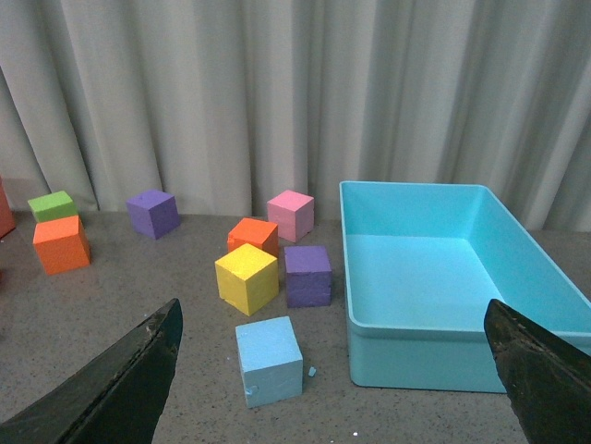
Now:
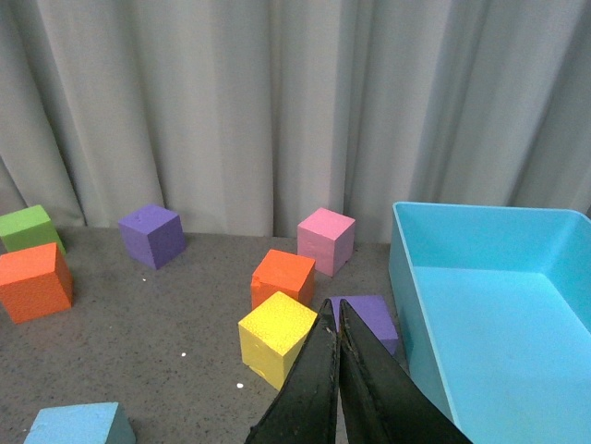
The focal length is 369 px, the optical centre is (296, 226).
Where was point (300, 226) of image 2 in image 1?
[269, 202]
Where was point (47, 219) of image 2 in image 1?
[70, 200]
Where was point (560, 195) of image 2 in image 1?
[482, 178]
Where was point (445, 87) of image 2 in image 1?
[381, 92]
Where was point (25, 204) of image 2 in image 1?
[50, 192]
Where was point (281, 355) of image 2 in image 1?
[244, 280]
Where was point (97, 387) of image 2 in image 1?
[111, 313]
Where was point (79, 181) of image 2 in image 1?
[94, 172]
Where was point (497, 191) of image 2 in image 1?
[429, 176]
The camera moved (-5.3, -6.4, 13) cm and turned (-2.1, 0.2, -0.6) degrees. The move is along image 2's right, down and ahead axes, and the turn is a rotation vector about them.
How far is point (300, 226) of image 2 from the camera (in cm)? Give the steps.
Same point in image 1: (269, 202)
Lens distortion: small
Without the rotation = (269, 202) rotated by (2.1, -0.2, 0.6) degrees = (268, 188)
Disparity in y = 188 - 226 = -38 px
Pixels from centre = 188 - 226 = -38 px
Depth = (focal length * move down - pixels from centre * move ahead) / disparity = (369 * (-6.4) - (-38) * 13) / (-38) = (-2361.6 - (-494)) / (-38) = -1867.6 / (-38) = 49.1 cm
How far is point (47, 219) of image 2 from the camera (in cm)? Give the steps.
Same point in image 1: (70, 200)
Lens distortion: small
Without the rotation = (70, 200) rotated by (2.1, -0.2, 0.6) degrees = (68, 184)
Disparity in y = 184 - 219 = -35 px
Pixels from centre = 184 - 226 = -42 px
Depth = (focal length * move down - pixels from centre * move ahead) / disparity = (369 * (-6.4) - (-42) * 13) / (-35) = (-2361.6 - (-546)) / (-35) = -1815.6 / (-35) = 51.9 cm
